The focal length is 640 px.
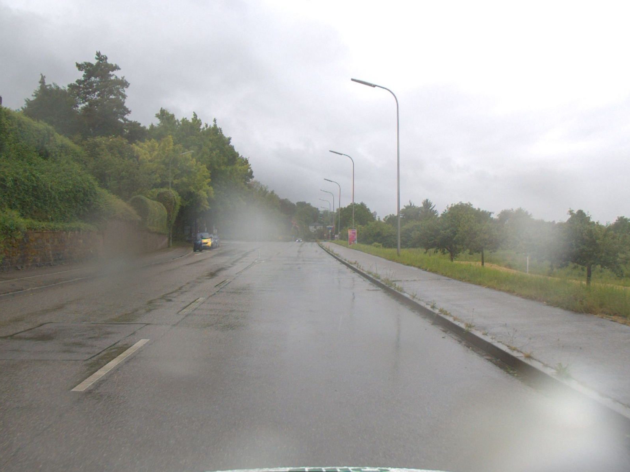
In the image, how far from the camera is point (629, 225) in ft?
123

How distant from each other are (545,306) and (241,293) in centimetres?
740

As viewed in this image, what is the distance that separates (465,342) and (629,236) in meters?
32.5

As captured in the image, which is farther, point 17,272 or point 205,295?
point 17,272

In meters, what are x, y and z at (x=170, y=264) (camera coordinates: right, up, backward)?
(-6.71, -1.26, -29.47)

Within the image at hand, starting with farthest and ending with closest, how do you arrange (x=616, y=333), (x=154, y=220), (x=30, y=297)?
(x=154, y=220) > (x=30, y=297) > (x=616, y=333)

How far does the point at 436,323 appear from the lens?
10936 millimetres

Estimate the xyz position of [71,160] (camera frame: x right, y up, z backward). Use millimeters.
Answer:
(-11376, 3373, -29536)

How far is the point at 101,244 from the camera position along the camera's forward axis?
101 feet

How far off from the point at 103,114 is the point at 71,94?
704cm

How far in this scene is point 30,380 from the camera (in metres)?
6.52

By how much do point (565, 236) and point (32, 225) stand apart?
101ft

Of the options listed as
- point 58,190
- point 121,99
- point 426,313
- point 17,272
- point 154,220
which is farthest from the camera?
point 121,99

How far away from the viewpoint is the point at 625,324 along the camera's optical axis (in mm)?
9473

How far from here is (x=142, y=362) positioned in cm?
741

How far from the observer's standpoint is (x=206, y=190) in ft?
215

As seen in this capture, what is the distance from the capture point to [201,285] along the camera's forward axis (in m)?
18.2

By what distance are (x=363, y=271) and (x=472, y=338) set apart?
15.0m

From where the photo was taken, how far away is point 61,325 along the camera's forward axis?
10180 millimetres

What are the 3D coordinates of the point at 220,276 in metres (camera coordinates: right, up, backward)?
(-3.25, -1.33, -21.92)

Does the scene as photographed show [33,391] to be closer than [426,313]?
Yes

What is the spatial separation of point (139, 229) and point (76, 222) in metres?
10.1
